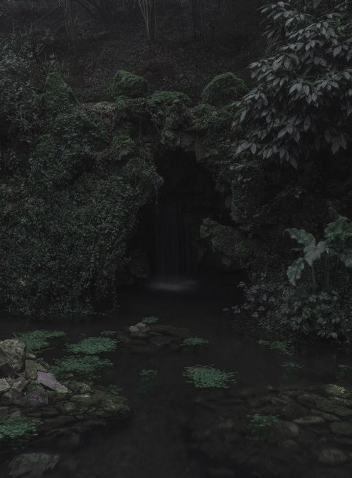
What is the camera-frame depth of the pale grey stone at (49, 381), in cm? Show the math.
Edge pixels: (37, 374), (59, 385)
True span across the view: about 33.8 cm
Span in pixels = sqrt((59 - 37)^2 + (385 - 374)^2) = 25 px
Focal length: about 370 px
Depth = focal length * true span / span in pixels = 370 * 33.8 / 25 = 500.2 cm
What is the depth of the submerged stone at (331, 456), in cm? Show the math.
Edge pixels: (318, 456), (347, 456)
True span across the view: about 29.6 cm
Span in pixels = 347 - 318 = 29 px
Depth = focal length * true span / span in pixels = 370 * 29.6 / 29 = 377.7 cm
